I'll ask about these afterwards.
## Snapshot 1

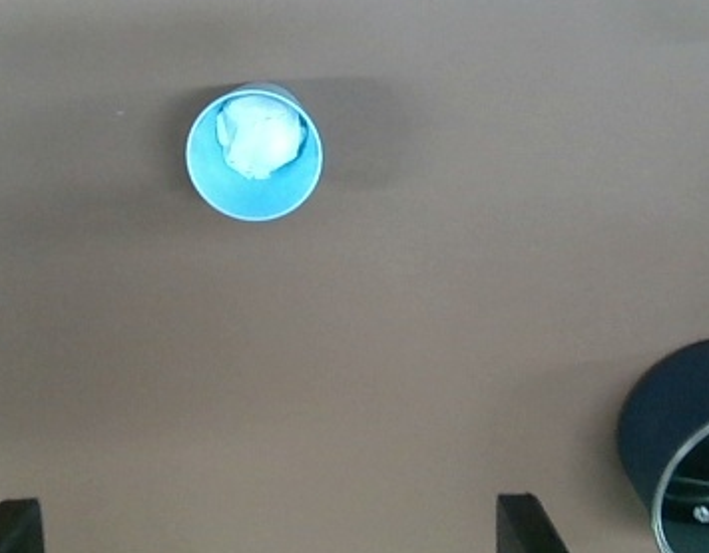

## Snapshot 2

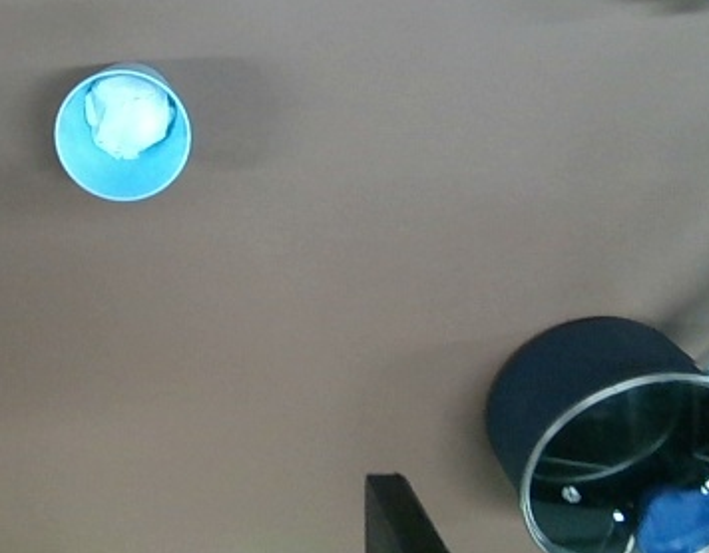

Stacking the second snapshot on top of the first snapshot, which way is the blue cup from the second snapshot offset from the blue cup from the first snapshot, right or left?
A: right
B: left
B: left
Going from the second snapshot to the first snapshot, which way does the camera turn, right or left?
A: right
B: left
B: left
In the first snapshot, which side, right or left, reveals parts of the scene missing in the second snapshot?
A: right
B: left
B: left
